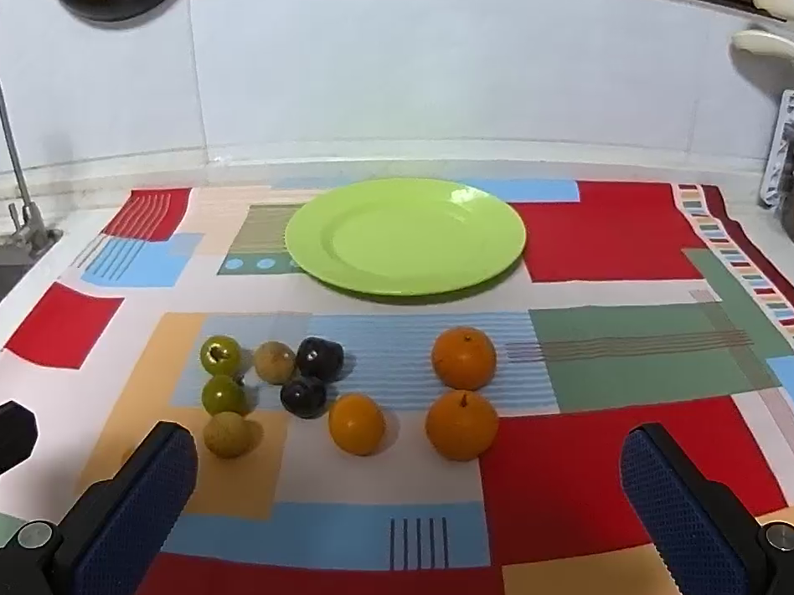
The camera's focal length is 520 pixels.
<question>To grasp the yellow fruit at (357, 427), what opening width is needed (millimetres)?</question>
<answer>About 31 mm.</answer>
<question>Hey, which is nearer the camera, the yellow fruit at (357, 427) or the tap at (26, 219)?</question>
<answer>The yellow fruit is in front.</answer>
